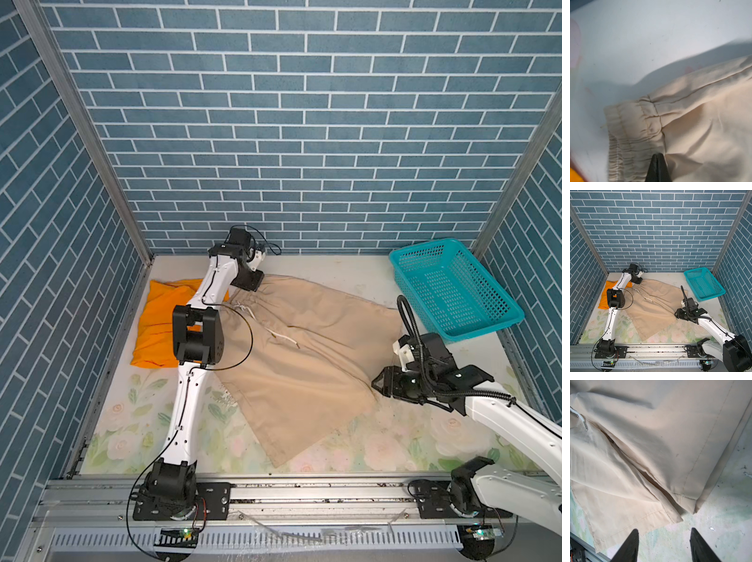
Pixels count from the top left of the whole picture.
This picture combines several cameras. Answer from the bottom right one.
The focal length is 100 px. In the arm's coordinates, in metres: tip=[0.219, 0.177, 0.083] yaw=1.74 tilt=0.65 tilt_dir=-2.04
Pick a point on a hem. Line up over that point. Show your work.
Hem: at (640, 519)
Spot straight below the gripper: (682, 509)
Gap right in the picture ~ -0.086 m
Gap up in the picture ~ -0.043 m
Picture right, in the arm's axes = (cos(yaw), sin(yaw)) = (cos(1.74), sin(1.74)) = (-0.168, 0.986)
Picture up, in the arm's axes = (-sin(yaw), cos(yaw)) = (-0.986, -0.168)
Move = gap right * picture right + gap up * picture up = -0.086 * (-0.168, 0.986) + (-0.043) * (-0.986, -0.168) = (0.057, -0.078) m
Target = tip + move = (0.219, 0.177) + (0.057, -0.078) = (0.276, 0.099) m
Length of the move = sqrt(0.057**2 + (-0.078)**2) = 0.097 m
Already lined up (within 0.02 m)? 0.097 >= 0.02, so no
